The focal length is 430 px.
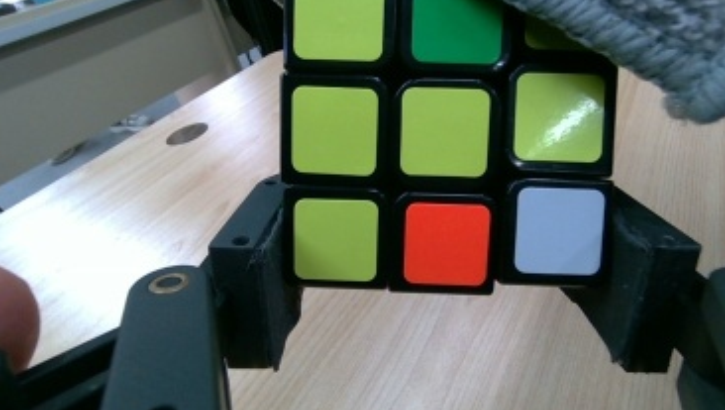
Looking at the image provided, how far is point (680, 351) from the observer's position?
7.0cm

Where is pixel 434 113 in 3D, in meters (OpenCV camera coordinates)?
(0.013, -0.017, 0.079)

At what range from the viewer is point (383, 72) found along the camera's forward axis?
79 mm

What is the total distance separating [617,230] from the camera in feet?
0.259

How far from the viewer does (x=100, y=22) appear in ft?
4.663

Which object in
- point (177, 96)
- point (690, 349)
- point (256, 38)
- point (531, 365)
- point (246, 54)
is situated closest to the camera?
point (690, 349)

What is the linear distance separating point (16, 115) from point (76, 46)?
10.92 inches

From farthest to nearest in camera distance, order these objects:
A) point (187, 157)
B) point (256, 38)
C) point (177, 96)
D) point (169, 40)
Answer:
point (177, 96) > point (169, 40) > point (256, 38) > point (187, 157)

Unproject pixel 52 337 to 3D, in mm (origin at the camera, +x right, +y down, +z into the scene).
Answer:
(-195, 84, 281)

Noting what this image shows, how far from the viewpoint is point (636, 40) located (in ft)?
0.245

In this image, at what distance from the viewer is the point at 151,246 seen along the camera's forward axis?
1.099ft

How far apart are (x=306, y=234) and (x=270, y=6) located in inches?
60.07

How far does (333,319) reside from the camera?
9.42 inches

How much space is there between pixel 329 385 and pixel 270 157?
245 mm

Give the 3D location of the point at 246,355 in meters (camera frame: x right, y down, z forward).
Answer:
(-0.021, 0.027, 0.080)

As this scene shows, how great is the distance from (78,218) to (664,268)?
446mm

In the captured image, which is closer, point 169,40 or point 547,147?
point 547,147

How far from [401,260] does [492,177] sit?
2.4cm

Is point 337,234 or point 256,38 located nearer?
point 337,234

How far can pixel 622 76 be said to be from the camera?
1.235 ft

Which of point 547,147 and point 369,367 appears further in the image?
point 369,367

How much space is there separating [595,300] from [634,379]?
0.123 meters

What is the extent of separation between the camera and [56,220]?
1.319 feet
